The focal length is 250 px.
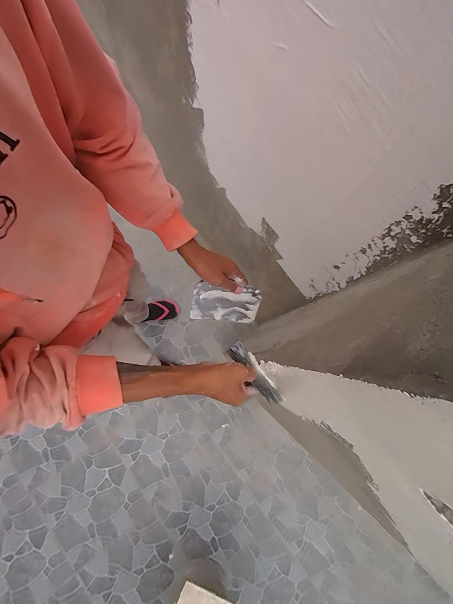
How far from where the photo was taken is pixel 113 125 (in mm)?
319

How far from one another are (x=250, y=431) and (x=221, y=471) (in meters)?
0.223

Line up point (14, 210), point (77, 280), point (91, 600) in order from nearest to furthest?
point (14, 210), point (77, 280), point (91, 600)

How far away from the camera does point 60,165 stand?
264 mm

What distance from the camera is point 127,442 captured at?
3.936ft

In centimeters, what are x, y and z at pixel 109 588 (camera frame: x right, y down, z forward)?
(-50.6, 124.4, 109.2)

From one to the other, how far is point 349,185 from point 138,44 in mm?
623

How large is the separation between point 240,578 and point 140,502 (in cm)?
54.7

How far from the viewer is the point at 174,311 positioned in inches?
51.41

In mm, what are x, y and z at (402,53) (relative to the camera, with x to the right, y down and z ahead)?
(171, -240, 243)

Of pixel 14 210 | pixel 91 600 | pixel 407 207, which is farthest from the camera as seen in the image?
pixel 91 600

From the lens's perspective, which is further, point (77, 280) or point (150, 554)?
point (150, 554)

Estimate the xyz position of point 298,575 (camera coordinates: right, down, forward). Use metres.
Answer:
(0.322, 1.225, 1.128)

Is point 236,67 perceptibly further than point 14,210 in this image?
Yes

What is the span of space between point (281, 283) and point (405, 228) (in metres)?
0.446

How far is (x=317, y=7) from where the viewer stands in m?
0.273

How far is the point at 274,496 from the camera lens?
46.92 inches

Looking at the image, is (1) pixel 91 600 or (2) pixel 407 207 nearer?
(2) pixel 407 207

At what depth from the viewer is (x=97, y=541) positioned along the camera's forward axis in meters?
1.131

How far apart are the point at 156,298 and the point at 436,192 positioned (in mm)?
1176

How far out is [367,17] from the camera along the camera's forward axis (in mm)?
246

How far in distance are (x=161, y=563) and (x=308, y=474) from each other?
2.513 feet

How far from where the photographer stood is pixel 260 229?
0.686 metres
